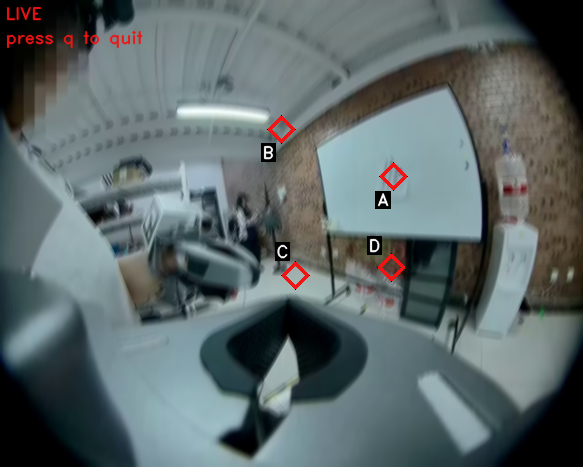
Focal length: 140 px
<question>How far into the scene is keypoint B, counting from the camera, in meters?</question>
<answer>Maybe 2.42 metres.</answer>
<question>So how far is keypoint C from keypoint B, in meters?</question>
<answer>Looks like 2.89 metres.</answer>
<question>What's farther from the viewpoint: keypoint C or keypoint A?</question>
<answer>Keypoint C is further.</answer>
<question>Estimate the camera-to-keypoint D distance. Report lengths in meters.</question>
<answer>It's about 1.04 metres away.</answer>
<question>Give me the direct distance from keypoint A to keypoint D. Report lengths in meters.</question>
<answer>Estimated: 0.77 metres.</answer>
